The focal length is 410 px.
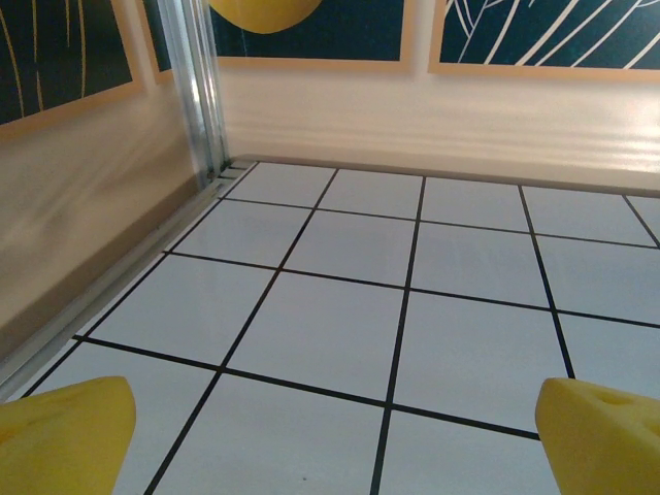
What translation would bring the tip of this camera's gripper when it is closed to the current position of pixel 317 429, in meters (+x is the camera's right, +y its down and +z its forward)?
(-0.007, 0.058, 0.115)

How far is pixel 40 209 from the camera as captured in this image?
0.326 m

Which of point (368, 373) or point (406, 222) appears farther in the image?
point (406, 222)

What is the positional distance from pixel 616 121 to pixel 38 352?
535 mm

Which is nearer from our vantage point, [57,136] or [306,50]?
[57,136]

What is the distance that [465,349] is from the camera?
0.822 ft

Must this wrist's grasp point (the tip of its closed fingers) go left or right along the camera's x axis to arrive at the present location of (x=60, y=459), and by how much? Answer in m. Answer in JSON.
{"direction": "left", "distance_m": 0.048}

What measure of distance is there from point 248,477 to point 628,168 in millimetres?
469

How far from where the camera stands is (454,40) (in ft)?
1.349

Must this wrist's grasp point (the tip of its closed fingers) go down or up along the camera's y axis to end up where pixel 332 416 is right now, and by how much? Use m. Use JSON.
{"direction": "down", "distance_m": 0.054}

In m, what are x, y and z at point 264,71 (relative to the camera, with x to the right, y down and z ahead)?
(-0.075, -0.209, 0.476)

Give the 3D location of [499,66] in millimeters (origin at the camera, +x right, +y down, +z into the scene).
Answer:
(175, -187, 412)

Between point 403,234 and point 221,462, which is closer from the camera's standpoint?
point 221,462

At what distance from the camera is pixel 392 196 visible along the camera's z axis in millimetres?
418

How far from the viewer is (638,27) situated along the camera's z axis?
0.369 meters

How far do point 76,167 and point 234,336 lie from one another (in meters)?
0.224

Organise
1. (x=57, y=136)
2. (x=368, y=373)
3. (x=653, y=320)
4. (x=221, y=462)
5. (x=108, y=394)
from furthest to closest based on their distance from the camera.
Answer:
(x=57, y=136) → (x=653, y=320) → (x=368, y=373) → (x=221, y=462) → (x=108, y=394)

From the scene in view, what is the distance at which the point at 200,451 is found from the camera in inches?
7.87

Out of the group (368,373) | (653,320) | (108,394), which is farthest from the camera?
(653,320)

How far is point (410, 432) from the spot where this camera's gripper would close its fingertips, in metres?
0.133

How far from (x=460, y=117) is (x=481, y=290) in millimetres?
232

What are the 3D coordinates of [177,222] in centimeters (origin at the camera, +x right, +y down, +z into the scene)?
(-15.0, -2.8, 40.5)

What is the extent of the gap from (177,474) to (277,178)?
32.7 centimetres

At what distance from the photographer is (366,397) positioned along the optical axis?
0.734 feet

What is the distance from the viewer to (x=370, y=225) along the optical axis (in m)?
0.373

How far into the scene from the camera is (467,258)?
0.328 meters
